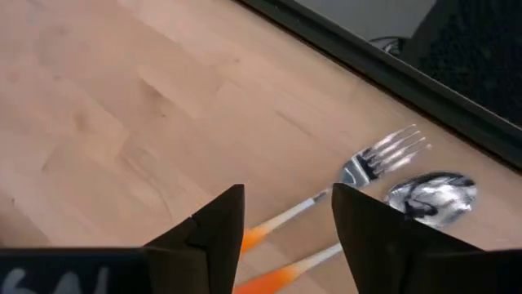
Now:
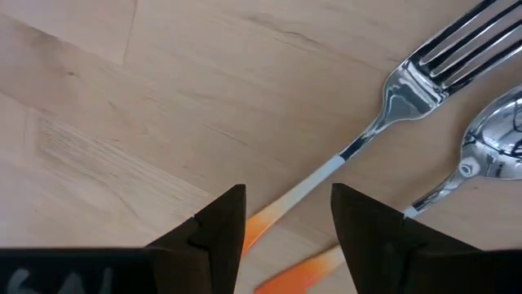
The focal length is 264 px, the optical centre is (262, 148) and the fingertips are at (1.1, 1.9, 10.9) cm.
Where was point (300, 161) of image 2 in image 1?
[288, 198]
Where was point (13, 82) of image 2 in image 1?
[123, 112]
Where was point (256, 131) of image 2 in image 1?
[265, 175]
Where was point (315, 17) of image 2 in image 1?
[313, 122]
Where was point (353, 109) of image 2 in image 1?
[324, 174]
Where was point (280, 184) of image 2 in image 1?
[272, 211]
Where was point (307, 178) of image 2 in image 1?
[290, 209]
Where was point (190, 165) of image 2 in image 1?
[218, 186]
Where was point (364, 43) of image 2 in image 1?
[336, 141]
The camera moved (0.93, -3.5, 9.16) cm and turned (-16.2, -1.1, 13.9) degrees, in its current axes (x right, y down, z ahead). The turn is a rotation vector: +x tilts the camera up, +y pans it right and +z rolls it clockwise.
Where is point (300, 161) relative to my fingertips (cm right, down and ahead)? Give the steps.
Same point in image 1: (288, 198)
Lens distortion: small
With the camera's turn undone = (288, 198) rotated by (16.2, 1.1, -13.9) degrees = (295, 115)
Parallax in y = 115 - 161 = -46 px
Pixels from centre = 115 - 148 = -33 px
Depth = (focal length * move down - pixels from centre * move ahead) / parallax = (264 * (-3.5) - (-33) * 9.16) / (-46) = (-924 - (-302.28)) / (-46) = -621.72 / (-46) = 13.5 cm
Right of the camera = (x - centre x) * depth / focal length = (300 - 262) * 13.5 / 264 = 1.9 cm
Down from the camera = (y - centre y) * depth / focal length = (161 - 148) * 13.5 / 264 = 0.7 cm
Offset = (right, down, depth) - fingertips = (1.9, 0.7, 13.5) - (1.1, 1.9, 10.9) = (0.8, -1.2, 2.6) cm
If I closed now, would that point be between the fingertips? no
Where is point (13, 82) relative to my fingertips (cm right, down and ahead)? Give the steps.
Same point in image 1: (123, 112)
Lens distortion: small
With the camera's turn undone = (123, 112) rotated by (16.2, 1.1, -13.9) degrees = (107, 70)
Parallax in x = 107 - 13 = 94 px
Pixels from centre = 107 - 262 = -155 px
Depth = (focal length * move right - pixels from centre * move ahead) / parallax = (264 * 0.93 - (-155) * 9.16) / 94 = (245.52 - (-1419.8)) / 94 = 1665.32 / 94 = 17.7 cm
Right of the camera ~ -16.9 cm
Down from the camera ~ -4.5 cm
Offset = (right, down, depth) - fingertips = (-16.9, -4.5, 17.7) - (1.1, 1.9, 10.9) = (-18.0, -6.4, 6.8) cm
If I closed now, would that point be between the fingertips? no
